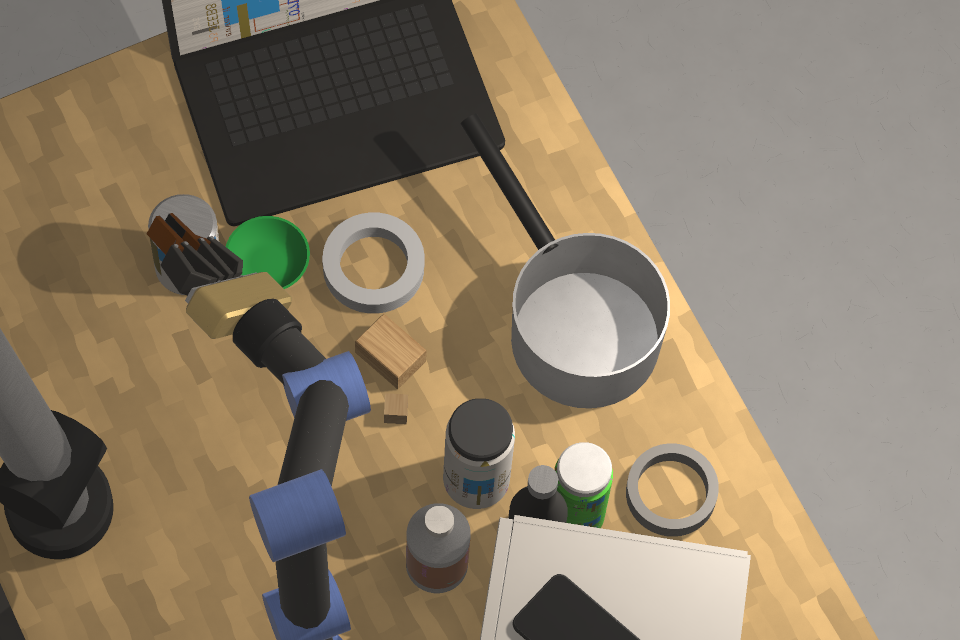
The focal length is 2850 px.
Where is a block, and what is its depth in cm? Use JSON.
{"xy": [390, 351], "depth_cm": 309.7}
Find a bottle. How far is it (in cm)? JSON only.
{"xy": [437, 548], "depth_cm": 292.5}
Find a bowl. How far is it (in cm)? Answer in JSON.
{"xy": [271, 248], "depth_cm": 317.6}
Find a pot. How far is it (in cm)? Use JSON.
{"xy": [579, 303], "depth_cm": 316.1}
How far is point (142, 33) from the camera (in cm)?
427.1
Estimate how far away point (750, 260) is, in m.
4.150
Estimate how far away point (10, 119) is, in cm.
323.6
